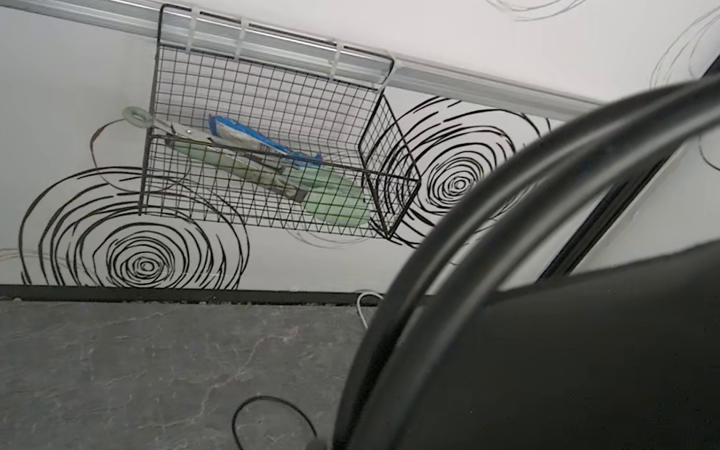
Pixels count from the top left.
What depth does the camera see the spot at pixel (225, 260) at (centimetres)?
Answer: 78.5 centimetres
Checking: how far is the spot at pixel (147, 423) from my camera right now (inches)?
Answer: 24.4 inches
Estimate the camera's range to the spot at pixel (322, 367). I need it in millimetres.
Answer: 762 millimetres
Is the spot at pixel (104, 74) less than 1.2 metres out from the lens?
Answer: yes
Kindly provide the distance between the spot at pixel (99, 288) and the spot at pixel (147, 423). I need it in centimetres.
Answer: 22.3 centimetres
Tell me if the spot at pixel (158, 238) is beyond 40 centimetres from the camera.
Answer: yes
